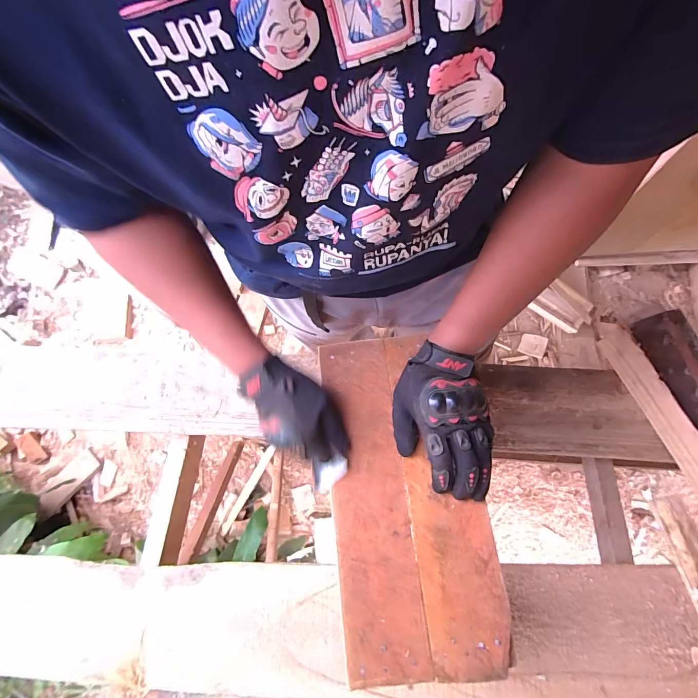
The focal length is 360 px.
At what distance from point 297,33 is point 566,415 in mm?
656

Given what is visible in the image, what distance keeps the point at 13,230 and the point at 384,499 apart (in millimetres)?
2149

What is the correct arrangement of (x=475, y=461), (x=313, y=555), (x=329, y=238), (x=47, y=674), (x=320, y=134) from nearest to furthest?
1. (x=320, y=134)
2. (x=329, y=238)
3. (x=475, y=461)
4. (x=47, y=674)
5. (x=313, y=555)

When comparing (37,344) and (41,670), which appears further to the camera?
(37,344)

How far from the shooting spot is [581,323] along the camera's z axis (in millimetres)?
1239

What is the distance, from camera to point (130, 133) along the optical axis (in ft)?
0.749

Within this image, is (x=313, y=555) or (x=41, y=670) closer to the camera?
(x=41, y=670)

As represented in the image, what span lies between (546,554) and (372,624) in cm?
112.9

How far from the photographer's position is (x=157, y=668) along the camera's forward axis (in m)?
0.557

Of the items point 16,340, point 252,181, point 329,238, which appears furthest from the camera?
point 16,340

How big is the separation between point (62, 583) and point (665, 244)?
1837mm

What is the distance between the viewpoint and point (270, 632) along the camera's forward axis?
55.3cm

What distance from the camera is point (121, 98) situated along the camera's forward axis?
0.684ft

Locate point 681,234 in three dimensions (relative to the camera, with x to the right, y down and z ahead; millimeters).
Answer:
(1084, -374, 1180)

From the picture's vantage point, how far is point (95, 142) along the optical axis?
0.781 ft

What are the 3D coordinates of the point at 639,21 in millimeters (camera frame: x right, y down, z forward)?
(189, -213, 235)

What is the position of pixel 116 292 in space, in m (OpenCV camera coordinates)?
(-0.935, -0.228, 1.456)

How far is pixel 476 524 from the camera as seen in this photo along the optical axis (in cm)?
42.2

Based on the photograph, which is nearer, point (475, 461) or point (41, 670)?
point (475, 461)

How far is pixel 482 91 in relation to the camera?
20.2 cm

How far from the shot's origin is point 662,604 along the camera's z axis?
527 mm

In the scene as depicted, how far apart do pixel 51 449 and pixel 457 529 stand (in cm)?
165.0

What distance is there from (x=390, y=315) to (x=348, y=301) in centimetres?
8.6
